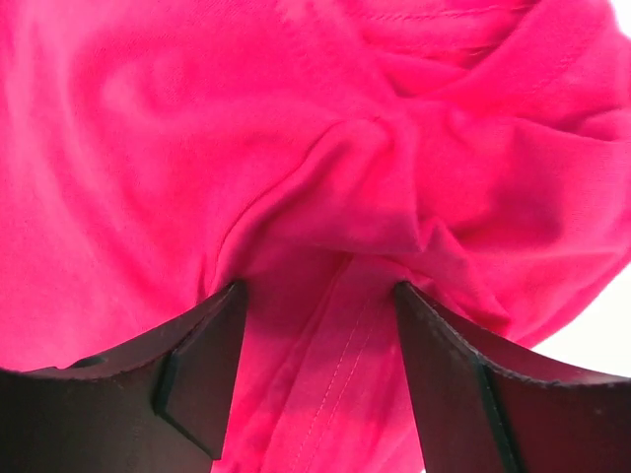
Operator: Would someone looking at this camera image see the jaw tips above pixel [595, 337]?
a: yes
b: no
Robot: a
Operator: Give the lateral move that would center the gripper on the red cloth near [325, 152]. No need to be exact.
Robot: right 2 mm
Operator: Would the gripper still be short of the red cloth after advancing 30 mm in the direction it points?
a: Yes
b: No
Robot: b
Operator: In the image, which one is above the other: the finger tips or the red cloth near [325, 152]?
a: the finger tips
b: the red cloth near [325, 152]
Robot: b
